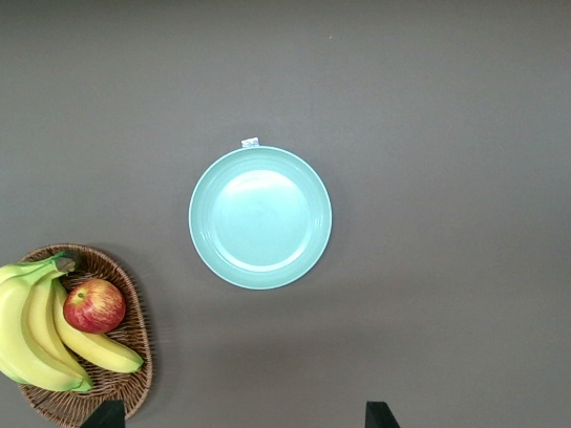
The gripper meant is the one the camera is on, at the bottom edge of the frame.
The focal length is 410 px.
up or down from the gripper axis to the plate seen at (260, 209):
up
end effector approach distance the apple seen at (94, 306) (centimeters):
37
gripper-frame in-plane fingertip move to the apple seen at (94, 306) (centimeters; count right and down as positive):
-22, 4
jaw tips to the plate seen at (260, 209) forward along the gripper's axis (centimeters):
42
